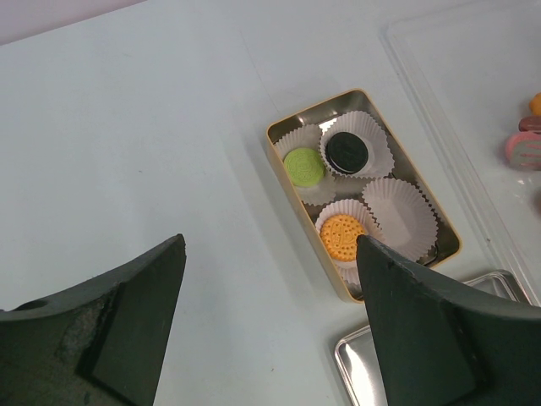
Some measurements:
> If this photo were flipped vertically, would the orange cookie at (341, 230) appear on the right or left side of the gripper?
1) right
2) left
1
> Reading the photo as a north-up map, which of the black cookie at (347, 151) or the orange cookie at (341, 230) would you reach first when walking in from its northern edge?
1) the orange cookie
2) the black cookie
2
